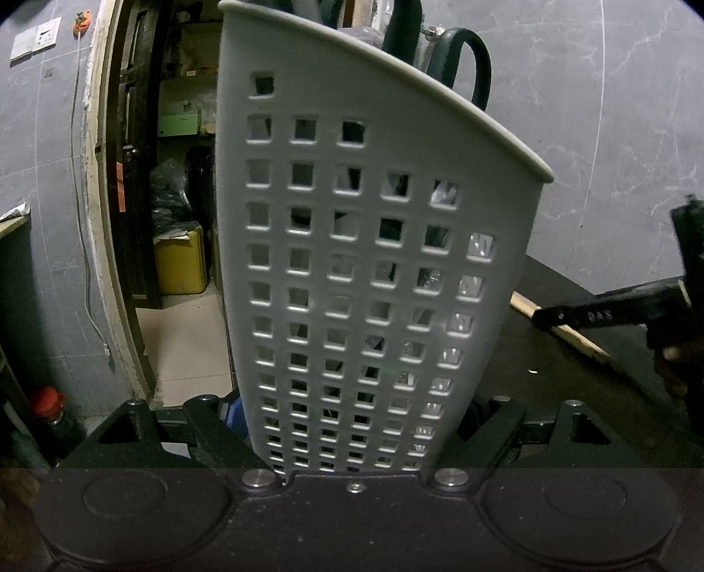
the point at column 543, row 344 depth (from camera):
26.1 centimetres
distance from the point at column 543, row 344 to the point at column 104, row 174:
100.5 centimetres
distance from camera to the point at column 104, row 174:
64.1 centimetres
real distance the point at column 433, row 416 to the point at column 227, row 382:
126.0 centimetres
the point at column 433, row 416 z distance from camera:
9.5 centimetres
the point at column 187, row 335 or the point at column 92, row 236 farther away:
The point at column 187, row 335
